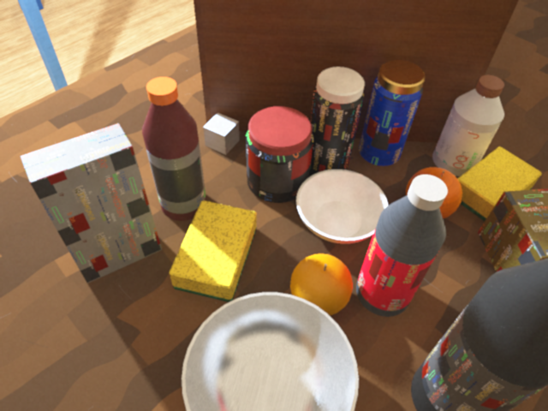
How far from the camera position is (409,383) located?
0.47m

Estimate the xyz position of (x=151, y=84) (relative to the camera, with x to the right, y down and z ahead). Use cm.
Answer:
(-12.5, -12.3, 46.6)

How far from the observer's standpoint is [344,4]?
54.0 cm

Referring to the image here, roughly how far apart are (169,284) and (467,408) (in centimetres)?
32.8

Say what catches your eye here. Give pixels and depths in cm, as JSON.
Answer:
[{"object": "cube", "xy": [221, 134], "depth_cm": 64.3}, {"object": "bowl", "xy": [341, 205], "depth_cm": 61.0}, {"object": "bottle", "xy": [470, 127], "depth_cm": 59.1}, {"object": "jar", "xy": [391, 111], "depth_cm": 58.2}]

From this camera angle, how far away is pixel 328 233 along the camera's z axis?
1.905 ft

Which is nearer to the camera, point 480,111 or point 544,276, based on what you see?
point 544,276

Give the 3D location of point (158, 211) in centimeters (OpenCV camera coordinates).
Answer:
(-15.0, 0.7, 60.0)

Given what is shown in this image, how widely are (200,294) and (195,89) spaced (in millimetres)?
383

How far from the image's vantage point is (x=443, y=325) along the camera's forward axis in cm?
51.1

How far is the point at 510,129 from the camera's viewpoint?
0.72 m

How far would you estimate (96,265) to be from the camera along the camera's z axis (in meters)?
0.52

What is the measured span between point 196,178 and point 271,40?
200 millimetres

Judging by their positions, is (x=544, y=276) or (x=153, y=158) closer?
(x=544, y=276)

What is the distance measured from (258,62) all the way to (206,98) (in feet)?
0.32

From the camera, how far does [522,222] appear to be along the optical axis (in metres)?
0.50

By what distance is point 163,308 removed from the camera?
1.684 feet

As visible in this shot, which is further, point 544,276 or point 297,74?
point 297,74
